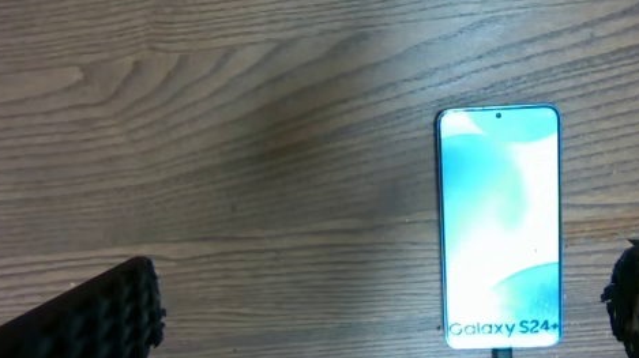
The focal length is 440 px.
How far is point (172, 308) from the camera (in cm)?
30.0
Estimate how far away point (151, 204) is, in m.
0.293
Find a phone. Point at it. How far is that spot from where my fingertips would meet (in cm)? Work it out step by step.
Where the fingertips would meet: at (370, 282), depth ≈ 9.5 cm
Phone: at (499, 140), depth ≈ 27.2 cm
Forward = object depth - fingertip depth = 27.2 - 9.5 = 17.7 cm
Right of the fingertips ≈ 7.7 cm
Down from the fingertips ≈ -2.5 cm
Total distance = √(forward² + right² + down²) = √(17.7² + 7.7² + (-2.5)²) = 19.5 cm
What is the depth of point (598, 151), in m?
0.280
